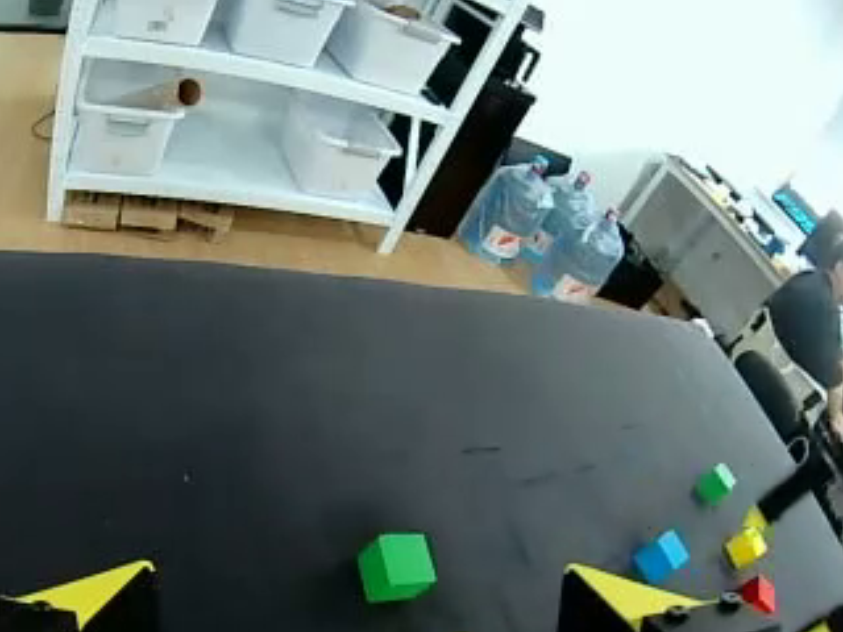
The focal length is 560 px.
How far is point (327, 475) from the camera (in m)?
0.34
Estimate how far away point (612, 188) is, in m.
2.55
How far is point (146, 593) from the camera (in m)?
0.10
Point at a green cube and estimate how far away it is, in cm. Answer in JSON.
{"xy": [399, 570], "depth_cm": 28.4}
